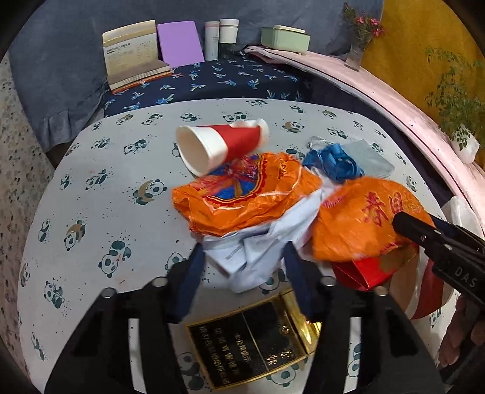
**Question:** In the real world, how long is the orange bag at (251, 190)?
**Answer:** Around 119 millimeters

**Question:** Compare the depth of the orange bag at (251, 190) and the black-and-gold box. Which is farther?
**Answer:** The orange bag

